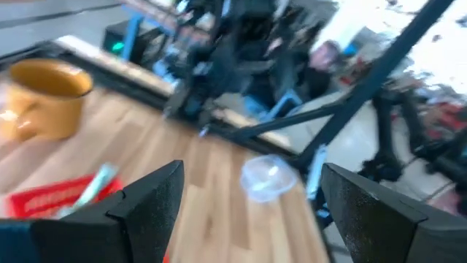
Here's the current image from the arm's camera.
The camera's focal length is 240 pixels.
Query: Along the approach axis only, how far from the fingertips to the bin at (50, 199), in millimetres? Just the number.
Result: 139
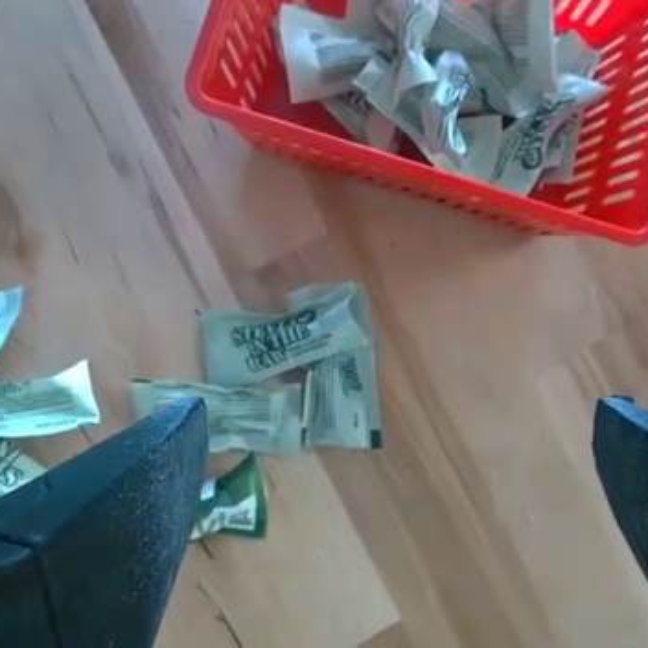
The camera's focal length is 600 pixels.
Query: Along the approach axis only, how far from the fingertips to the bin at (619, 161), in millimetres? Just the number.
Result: 122
